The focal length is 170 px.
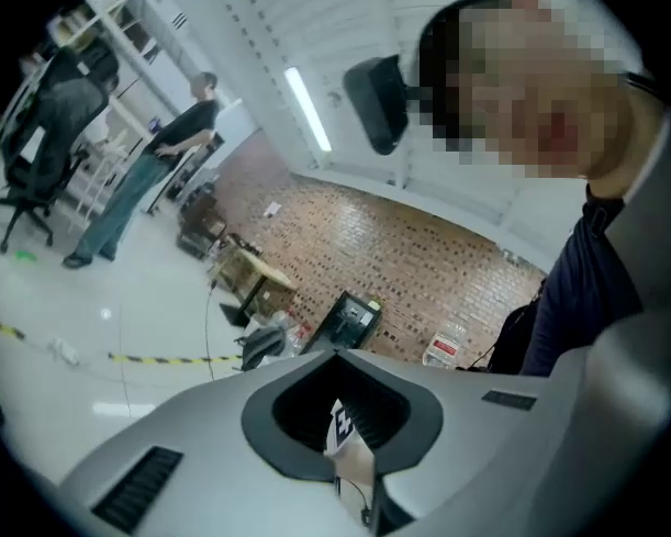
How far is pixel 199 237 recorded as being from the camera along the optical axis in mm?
2381

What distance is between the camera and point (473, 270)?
156.2 centimetres

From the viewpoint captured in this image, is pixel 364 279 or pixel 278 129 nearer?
pixel 364 279

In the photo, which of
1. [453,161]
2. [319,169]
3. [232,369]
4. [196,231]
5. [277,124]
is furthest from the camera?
[319,169]

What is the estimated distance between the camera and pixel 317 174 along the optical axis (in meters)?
3.14

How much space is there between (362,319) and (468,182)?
199.7 cm

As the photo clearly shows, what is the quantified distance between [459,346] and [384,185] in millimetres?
2491

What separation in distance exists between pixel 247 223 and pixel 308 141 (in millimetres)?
2061

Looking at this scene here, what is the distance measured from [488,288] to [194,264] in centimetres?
374.5

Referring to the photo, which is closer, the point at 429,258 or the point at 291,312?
the point at 429,258

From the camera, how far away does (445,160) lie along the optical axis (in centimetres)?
152.1

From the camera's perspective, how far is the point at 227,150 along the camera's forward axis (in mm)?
3187

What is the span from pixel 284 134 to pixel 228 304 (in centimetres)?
289.9

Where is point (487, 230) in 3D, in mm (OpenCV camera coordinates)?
(1945, -477, 1652)

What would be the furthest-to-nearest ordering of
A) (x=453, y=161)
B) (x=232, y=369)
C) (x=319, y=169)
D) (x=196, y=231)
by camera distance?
(x=319, y=169), (x=196, y=231), (x=453, y=161), (x=232, y=369)

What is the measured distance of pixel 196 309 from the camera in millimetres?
1322

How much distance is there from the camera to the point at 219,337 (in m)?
1.29

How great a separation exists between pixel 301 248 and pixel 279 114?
7.575 ft

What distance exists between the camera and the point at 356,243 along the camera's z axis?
220.9 centimetres

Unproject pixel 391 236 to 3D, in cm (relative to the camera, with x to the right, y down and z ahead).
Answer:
(73.6, -41.7, 208.4)

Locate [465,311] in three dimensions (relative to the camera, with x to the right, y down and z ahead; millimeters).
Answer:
(1336, 454, 1436)

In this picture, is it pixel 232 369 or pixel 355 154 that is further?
pixel 355 154

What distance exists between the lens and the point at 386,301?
69.21 inches
